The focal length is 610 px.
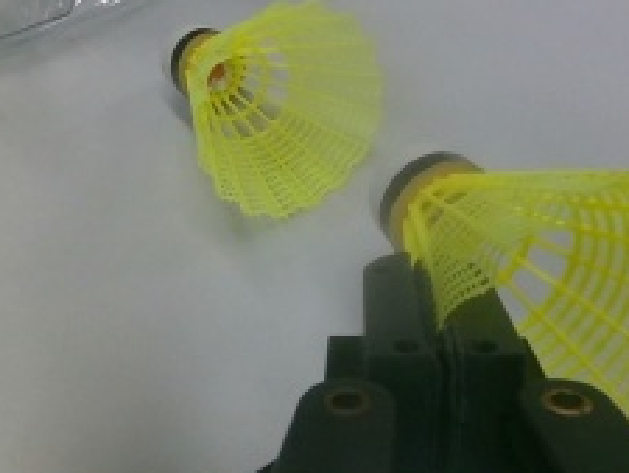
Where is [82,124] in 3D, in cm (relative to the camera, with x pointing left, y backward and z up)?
(8.6, -23.7, 4.1)

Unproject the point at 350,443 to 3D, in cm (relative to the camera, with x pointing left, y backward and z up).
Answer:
(-0.4, -6.3, -2.2)

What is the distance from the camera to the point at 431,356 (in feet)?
0.254

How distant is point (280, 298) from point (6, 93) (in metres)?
0.147

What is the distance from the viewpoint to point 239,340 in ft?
0.590

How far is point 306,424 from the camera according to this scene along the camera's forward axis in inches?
2.63

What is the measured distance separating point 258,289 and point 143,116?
0.089 metres

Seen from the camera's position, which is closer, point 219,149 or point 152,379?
point 152,379

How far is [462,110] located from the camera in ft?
0.721

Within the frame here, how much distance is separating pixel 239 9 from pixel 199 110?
0.088 metres

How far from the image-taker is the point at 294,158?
0.697 ft

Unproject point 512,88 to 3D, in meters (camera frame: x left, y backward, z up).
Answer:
(-0.074, -0.222, 0.055)

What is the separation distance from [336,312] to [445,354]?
10.1 centimetres

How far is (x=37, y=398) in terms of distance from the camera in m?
0.176

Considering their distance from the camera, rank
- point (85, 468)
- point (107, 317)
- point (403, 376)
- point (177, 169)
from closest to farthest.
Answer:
point (403, 376) < point (85, 468) < point (107, 317) < point (177, 169)

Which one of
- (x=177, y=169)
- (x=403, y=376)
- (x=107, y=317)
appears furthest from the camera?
(x=177, y=169)

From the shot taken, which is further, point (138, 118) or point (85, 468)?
point (138, 118)

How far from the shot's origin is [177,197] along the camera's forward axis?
212mm

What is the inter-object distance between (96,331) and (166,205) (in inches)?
1.89

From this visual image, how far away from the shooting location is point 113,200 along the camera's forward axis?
0.702ft

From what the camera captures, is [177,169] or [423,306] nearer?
[423,306]

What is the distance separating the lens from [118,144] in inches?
8.99
